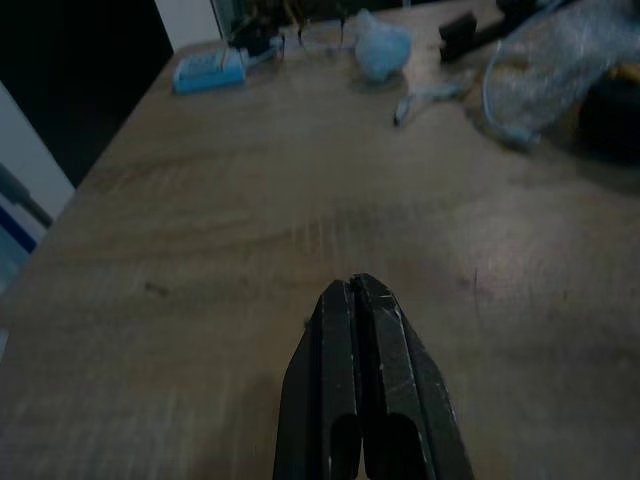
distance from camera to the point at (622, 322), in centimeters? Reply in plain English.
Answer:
It's roughly 18.5 centimeters from the lens.
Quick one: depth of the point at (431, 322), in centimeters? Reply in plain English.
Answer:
I'd estimate 20.2 centimeters.
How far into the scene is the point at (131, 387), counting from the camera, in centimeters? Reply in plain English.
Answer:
The depth is 20.4 centimeters.
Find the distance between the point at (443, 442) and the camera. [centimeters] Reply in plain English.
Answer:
6.2 centimeters, roughly.
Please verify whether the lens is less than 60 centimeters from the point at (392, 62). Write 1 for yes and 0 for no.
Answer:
1
